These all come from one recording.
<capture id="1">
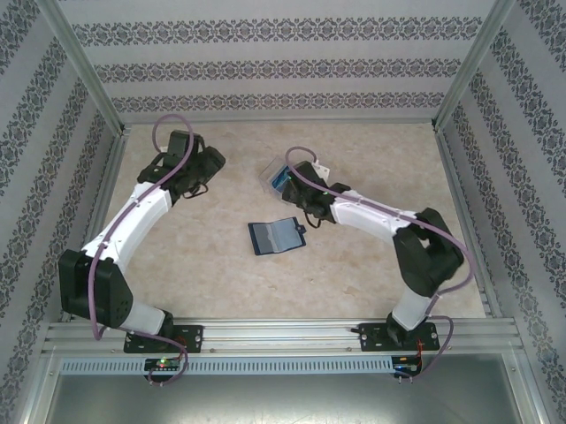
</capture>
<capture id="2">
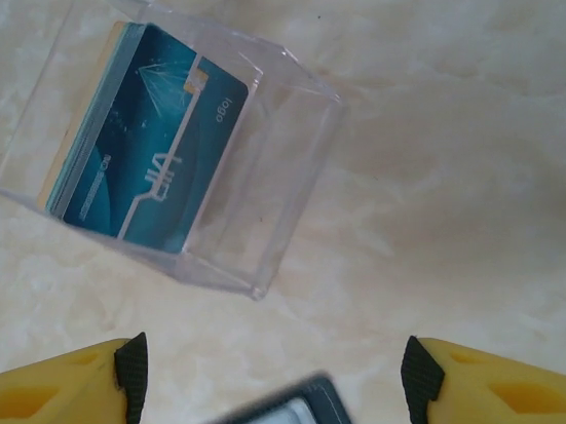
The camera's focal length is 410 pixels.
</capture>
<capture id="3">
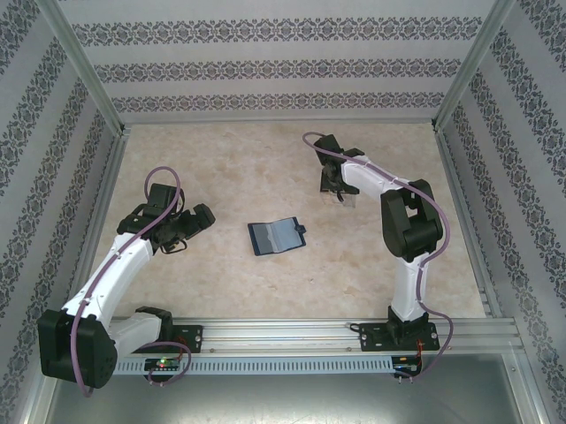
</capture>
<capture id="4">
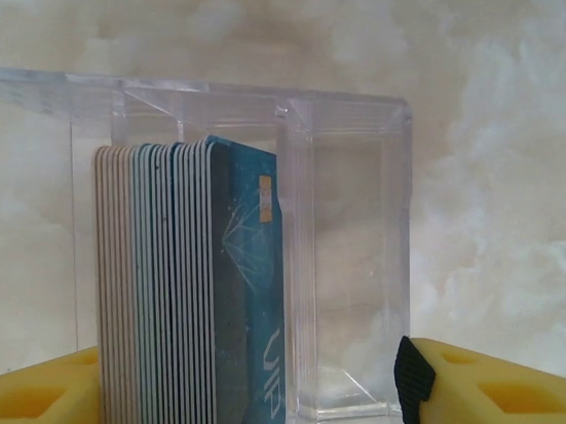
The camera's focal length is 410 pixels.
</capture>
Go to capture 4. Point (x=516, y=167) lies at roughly 15.6 cm from the camera.
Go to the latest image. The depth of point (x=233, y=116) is 13.6 cm.
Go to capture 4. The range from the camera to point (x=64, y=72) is 12.5 cm.
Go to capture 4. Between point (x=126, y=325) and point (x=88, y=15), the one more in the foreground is point (x=126, y=325).
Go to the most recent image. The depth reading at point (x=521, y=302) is 15.8 cm.
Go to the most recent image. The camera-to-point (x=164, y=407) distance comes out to 6.8 cm.
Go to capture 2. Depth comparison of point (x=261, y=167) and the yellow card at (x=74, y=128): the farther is point (x=261, y=167).
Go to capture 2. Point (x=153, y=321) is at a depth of 21.2 cm.
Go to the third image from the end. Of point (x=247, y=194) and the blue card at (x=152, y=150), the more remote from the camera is point (x=247, y=194).
